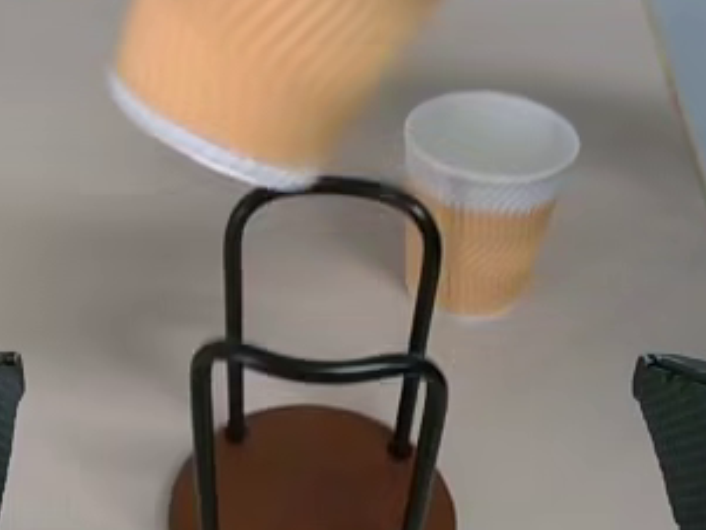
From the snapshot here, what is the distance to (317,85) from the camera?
22.6 centimetres

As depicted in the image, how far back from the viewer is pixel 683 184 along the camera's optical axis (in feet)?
1.780

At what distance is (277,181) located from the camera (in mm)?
243

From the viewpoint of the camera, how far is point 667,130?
584 millimetres

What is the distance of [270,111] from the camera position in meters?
0.227

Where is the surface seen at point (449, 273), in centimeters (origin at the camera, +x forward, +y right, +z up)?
(43.4, 4.3, -0.4)

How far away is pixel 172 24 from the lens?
0.222 meters

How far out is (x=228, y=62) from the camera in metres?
0.220

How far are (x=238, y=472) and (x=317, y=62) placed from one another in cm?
18.8

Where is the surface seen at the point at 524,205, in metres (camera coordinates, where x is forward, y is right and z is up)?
(0.403, 0.070, 0.025)

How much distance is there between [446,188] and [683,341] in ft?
0.448

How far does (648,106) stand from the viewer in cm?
60.2

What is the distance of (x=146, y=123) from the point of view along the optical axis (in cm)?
23.3

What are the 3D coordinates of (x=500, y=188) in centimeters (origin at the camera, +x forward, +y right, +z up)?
(39.5, 6.0, 3.1)
